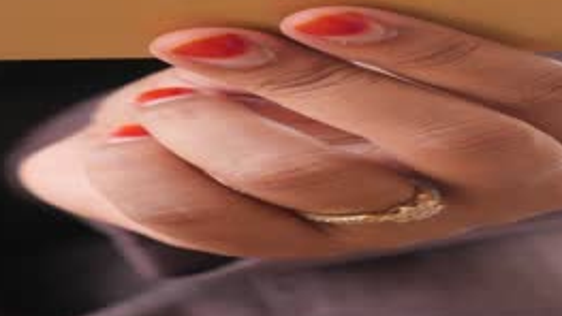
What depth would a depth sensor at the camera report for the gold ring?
~21.4 cm

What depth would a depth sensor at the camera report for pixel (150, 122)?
~21.1 cm

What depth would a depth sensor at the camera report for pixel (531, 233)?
~21.9 cm

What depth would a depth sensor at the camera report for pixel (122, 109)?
~21.4 cm

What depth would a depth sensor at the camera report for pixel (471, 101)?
~20.4 cm

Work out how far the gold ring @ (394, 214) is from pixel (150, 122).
~3.3 cm

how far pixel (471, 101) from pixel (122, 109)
~4.5 cm

